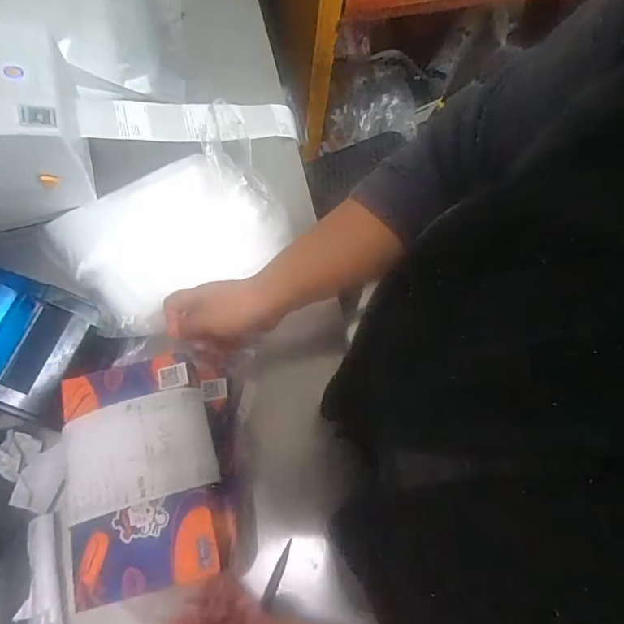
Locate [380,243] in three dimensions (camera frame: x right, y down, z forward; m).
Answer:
(0.059, -0.062, 0.421)

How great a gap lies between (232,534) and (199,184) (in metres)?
0.409

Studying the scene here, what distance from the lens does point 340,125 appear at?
1349 mm

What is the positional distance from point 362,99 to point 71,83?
0.981 m

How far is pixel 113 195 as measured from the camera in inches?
22.10

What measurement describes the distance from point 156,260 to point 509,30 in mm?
1480

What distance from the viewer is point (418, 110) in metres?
1.393

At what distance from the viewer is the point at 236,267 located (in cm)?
56.4

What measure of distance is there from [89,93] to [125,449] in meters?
0.432

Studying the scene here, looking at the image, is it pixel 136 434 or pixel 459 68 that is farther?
pixel 459 68

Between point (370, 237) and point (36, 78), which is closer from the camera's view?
point (370, 237)

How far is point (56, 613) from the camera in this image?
0.415m

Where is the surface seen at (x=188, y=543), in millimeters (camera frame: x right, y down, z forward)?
(-94, 171, 358)

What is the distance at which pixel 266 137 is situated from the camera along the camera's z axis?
0.639 m

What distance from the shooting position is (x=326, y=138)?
136.4 cm

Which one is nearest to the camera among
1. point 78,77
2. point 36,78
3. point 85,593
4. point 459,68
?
point 85,593

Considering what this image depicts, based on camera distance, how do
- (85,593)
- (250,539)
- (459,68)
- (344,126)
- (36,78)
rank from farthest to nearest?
1. (459,68)
2. (344,126)
3. (36,78)
4. (250,539)
5. (85,593)

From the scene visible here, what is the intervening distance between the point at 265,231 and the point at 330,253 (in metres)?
0.188

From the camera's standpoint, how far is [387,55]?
1466 mm

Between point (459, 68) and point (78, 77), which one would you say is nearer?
point (78, 77)

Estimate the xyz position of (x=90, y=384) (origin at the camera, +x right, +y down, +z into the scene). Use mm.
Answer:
(-189, 60, 395)

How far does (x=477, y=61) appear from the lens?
1.531 metres

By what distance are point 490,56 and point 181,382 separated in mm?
1584
